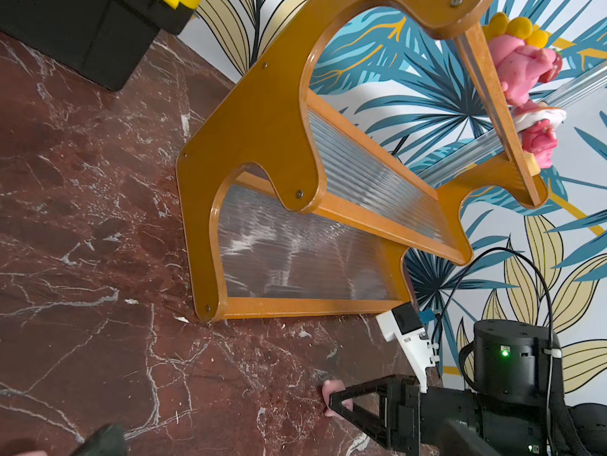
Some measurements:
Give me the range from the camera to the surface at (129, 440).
22.2 cm.
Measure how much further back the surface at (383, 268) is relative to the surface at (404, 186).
18.7 cm.
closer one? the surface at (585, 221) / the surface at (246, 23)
The surface at (246, 23).
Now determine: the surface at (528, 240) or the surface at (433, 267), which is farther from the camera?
The surface at (433, 267).
